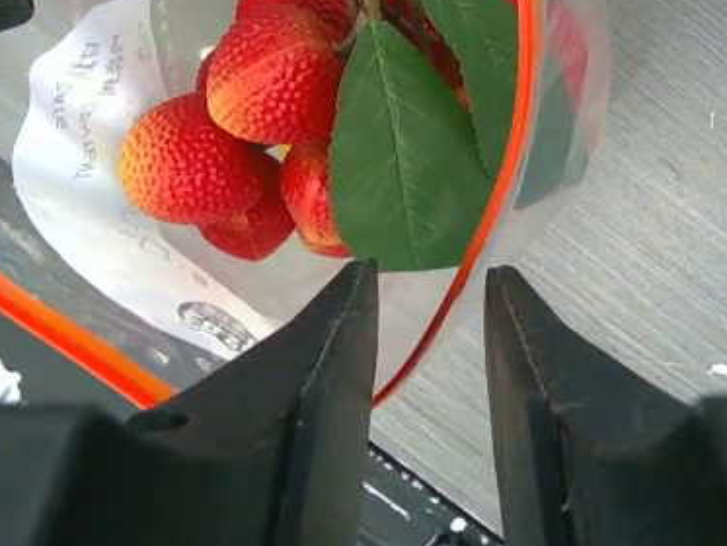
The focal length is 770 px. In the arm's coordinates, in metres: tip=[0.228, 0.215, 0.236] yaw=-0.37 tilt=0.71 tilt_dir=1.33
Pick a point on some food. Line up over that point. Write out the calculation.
Food: at (188, 174)
Spot straight below the gripper: (448, 229)
Gap right in the picture ≈ -0.071 m
Gap up in the picture ≈ 0.011 m
Picture right, in the arm's axes = (cos(yaw), sin(yaw)) = (cos(-0.37), sin(-0.37)) = (0.932, -0.362)
Picture up, in the arm's axes = (-sin(yaw), cos(yaw)) = (0.362, 0.932)
Move = gap right * picture right + gap up * picture up = -0.071 * (0.932, -0.362) + 0.011 * (0.362, 0.932) = (-0.062, 0.036) m
New position = tip + move = (0.228, 0.215) + (-0.062, 0.036) = (0.166, 0.251) m
Length of the move = sqrt((-0.062)^2 + 0.036^2) = 0.072 m
Lined up before the move (within 0.02 m)? 0.072 >= 0.02, so no
